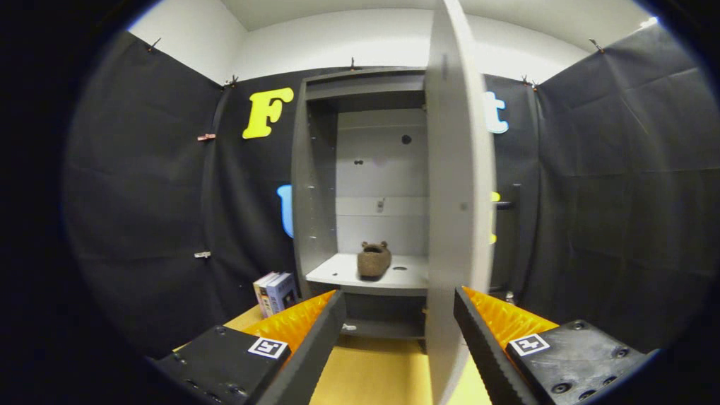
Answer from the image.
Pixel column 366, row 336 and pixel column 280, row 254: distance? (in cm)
It comes to 62.9 cm.
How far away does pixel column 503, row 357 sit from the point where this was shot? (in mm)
57 mm.
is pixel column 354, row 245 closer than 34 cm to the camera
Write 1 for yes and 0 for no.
0
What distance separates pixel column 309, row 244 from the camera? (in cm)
Roughly 62.1 cm from the viewpoint.
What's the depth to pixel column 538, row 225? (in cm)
Roughly 91.0 cm.
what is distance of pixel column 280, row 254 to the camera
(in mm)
1021 mm from the camera.
